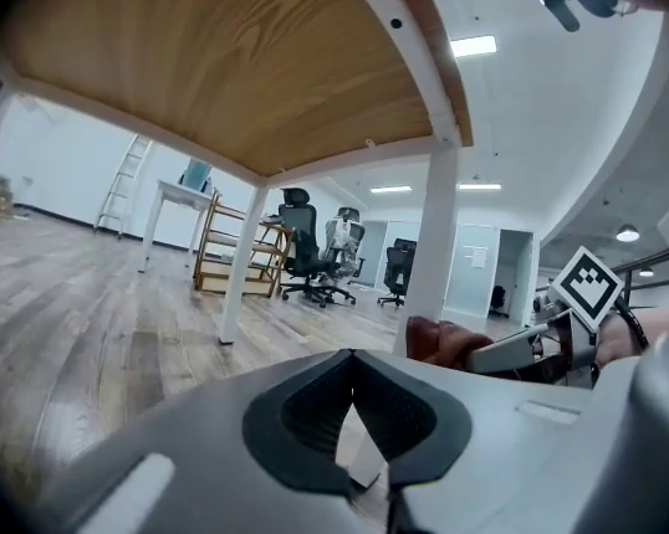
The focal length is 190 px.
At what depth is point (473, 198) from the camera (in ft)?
13.547

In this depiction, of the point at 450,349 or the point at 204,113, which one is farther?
the point at 204,113

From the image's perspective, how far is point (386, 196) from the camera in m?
5.824

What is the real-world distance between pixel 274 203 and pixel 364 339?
12.767 feet

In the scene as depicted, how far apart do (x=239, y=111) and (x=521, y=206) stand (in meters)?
5.808

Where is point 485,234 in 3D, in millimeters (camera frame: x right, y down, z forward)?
(3821, -822, 3865)

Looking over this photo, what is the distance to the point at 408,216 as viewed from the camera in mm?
5291

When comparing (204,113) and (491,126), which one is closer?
(204,113)

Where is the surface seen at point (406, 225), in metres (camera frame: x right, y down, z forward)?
(2.148, -1.260, 5.312)

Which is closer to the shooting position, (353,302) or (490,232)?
(353,302)

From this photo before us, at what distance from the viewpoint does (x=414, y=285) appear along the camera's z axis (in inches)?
10.76

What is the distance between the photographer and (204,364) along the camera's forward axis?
1.746ft

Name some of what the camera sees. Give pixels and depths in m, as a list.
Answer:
- cloth (444,340): 0.190 m
- leg (433,250): 0.262 m

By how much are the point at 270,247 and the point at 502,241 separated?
573.7 centimetres

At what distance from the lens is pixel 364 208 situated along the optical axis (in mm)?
6304

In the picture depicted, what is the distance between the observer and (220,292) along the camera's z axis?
1385 millimetres

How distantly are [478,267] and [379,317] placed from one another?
12.070 feet

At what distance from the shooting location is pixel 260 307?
4.445ft
